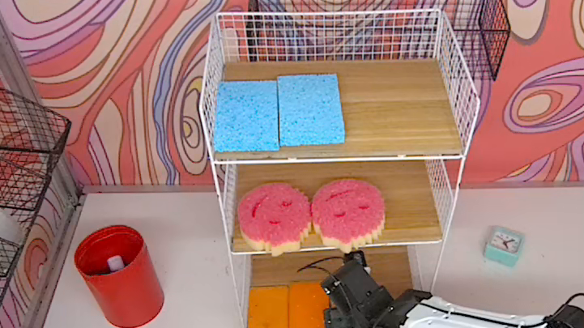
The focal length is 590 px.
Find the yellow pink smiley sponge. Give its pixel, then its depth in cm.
(347, 213), 80.6 cm
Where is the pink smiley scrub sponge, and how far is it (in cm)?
(274, 215), 80.6 cm
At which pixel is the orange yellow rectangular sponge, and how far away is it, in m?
(268, 309), 1.004 m
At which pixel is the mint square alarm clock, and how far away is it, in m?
(502, 244), 1.122 m
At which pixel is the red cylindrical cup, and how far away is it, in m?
(116, 260), 1.005 m
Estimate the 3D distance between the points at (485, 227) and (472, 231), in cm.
2.6
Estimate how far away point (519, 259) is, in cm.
111.3
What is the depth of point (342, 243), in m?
0.794
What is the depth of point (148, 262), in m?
1.015
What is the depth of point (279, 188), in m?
0.839
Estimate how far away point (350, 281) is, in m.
0.781
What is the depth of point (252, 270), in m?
1.072
